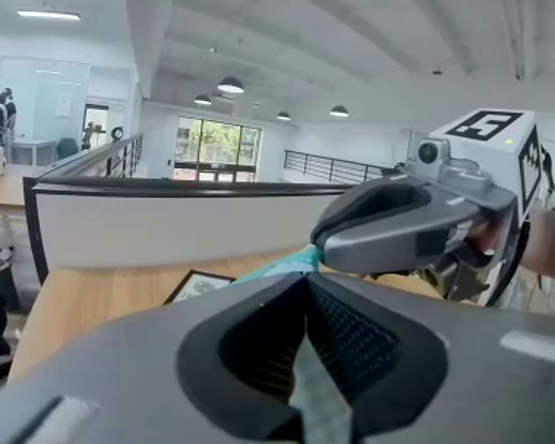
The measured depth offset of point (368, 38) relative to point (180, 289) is 2.4 meters.
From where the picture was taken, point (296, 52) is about 4.2 meters away.
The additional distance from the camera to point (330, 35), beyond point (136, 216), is 2.8 meters.
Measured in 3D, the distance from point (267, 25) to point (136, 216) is 4.9 meters.
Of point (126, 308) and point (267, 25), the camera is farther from point (267, 25).
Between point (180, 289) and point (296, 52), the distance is 5.6 meters.
